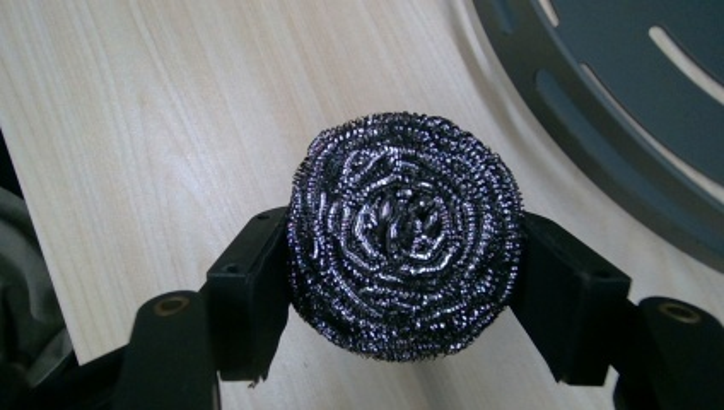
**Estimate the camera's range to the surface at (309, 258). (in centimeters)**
7.0

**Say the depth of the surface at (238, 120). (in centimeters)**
17.7

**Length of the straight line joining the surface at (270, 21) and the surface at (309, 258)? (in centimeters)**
15.5

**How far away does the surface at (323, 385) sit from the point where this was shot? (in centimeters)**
16.2

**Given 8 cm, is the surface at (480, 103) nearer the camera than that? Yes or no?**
no

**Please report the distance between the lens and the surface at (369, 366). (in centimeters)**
16.2

